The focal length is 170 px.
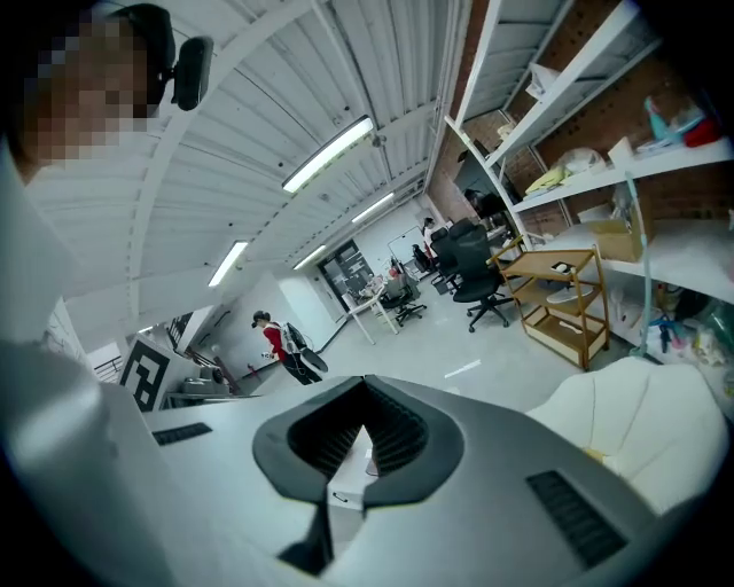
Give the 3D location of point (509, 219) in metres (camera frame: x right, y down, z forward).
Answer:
(1.780, -0.875, 1.657)

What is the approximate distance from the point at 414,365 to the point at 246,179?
2975mm

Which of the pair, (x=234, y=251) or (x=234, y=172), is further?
(x=234, y=251)

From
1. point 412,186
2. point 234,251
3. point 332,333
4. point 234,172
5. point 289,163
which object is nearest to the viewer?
point 234,172

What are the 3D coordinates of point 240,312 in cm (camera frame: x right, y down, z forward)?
(-390.6, 67.0, 481.2)

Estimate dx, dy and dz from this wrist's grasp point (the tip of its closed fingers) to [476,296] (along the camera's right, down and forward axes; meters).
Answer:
(1.134, -0.002, 1.449)

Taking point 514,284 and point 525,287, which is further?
point 514,284

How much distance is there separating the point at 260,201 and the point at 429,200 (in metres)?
4.536

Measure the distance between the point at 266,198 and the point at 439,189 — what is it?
4035 mm

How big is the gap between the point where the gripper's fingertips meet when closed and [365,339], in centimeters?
368.2

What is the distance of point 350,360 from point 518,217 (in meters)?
3.127

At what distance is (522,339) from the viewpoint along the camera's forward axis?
1.156 meters

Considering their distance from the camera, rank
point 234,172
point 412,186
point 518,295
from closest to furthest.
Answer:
point 518,295 < point 234,172 < point 412,186

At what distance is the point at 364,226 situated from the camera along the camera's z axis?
16.172 ft

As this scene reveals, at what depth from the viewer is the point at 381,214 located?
4.843 meters

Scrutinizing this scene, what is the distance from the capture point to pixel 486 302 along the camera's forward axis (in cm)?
171.9

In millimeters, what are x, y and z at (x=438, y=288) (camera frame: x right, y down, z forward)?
(1569, -62, 3459)

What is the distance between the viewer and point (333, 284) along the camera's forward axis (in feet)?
17.327

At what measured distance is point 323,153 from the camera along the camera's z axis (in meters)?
1.509

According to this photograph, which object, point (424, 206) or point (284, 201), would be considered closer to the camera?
point (284, 201)

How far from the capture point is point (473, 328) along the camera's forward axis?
1.737m

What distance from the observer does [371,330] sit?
13.096 ft

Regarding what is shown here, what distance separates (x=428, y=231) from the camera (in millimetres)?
3358

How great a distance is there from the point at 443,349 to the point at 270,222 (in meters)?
3.339

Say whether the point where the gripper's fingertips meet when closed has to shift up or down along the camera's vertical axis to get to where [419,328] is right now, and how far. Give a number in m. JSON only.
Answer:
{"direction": "down", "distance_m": 0.543}

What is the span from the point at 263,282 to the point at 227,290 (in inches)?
39.66

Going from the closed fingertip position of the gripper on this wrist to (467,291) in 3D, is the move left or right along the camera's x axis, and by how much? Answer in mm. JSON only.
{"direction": "right", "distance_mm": 1133}
